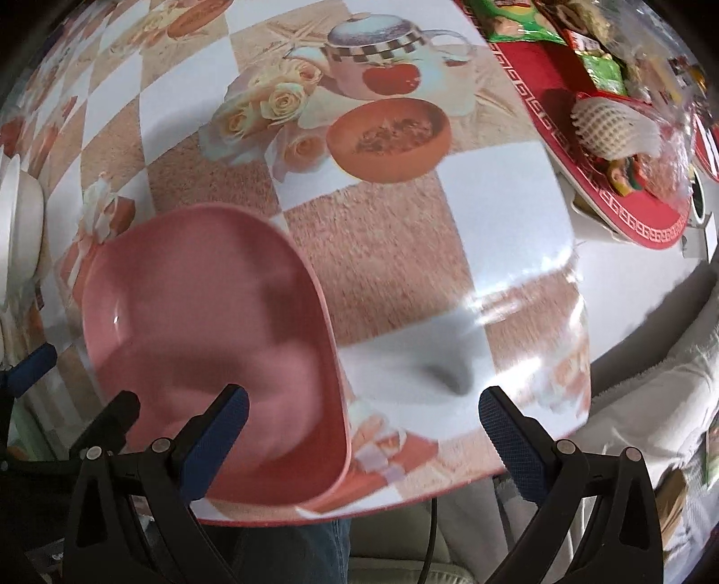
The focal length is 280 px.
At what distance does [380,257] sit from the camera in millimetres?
122

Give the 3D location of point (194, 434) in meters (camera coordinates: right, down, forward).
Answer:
(-0.052, 0.040, 0.068)

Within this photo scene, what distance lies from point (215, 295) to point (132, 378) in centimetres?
9.0

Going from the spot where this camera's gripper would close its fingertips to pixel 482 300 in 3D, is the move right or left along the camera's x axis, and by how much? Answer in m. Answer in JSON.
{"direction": "right", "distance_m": 0.057}

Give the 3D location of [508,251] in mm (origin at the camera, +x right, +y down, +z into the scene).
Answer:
(72, -27, 121)

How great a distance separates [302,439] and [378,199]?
0.413 ft

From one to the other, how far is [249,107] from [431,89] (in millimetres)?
92

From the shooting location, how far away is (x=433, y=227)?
0.119m

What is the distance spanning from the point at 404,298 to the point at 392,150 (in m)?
0.069

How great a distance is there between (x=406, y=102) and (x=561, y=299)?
133 mm

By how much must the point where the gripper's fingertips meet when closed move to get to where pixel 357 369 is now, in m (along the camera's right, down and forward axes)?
(-0.003, -0.006, 0.002)

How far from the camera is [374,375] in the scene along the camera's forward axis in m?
0.132

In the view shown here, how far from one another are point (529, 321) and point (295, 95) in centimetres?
16.7

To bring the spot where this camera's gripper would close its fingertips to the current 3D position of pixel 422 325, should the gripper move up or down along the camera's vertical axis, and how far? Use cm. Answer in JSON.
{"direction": "up", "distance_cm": 2.7}

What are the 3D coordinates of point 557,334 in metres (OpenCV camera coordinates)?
(0.112, 0.016, 0.129)

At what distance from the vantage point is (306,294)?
0.120m

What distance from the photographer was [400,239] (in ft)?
0.395

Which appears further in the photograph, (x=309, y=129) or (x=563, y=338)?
(x=563, y=338)

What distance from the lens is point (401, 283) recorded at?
12.4 centimetres

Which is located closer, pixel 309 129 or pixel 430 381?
pixel 309 129

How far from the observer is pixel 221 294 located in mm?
121

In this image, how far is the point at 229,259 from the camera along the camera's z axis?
11.8 cm

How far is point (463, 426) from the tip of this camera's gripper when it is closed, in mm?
66

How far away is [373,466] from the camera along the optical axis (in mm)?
144
